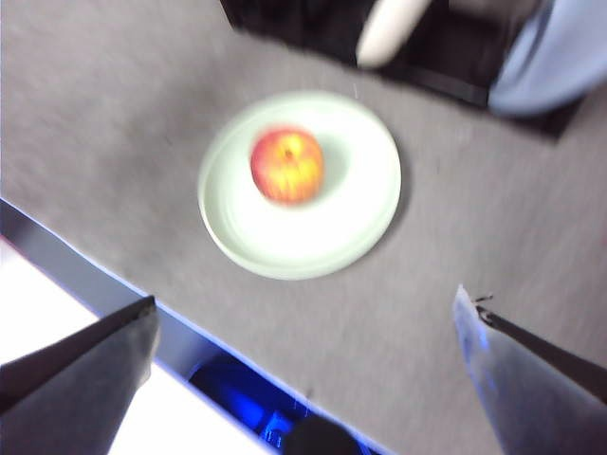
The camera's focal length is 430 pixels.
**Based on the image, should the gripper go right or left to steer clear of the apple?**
right

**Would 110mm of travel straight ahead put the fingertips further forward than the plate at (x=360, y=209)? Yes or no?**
No.

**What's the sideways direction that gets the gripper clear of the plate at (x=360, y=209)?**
left

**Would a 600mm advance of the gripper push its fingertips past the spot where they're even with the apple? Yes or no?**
Yes.

